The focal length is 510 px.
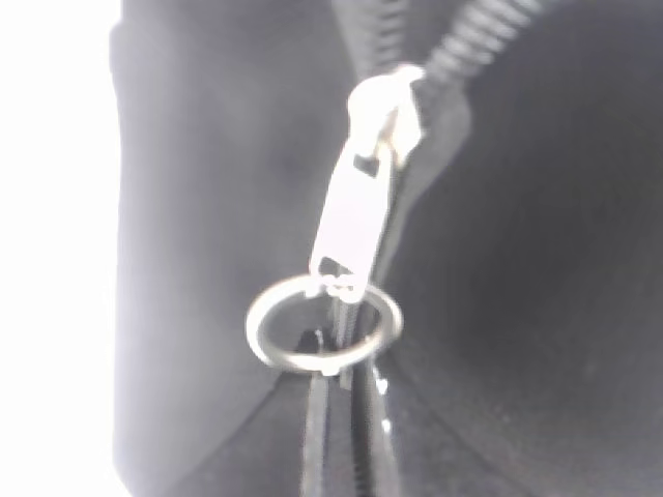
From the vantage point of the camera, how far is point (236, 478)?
0.065m

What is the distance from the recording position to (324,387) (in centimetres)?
9.1

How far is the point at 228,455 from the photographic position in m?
0.072

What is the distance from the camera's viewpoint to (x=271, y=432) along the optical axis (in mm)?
77

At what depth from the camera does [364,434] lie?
78 mm

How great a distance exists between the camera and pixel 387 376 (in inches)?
3.72

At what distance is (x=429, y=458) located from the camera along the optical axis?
0.070 meters

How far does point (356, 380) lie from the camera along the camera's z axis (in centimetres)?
9.5

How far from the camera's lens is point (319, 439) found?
76 mm
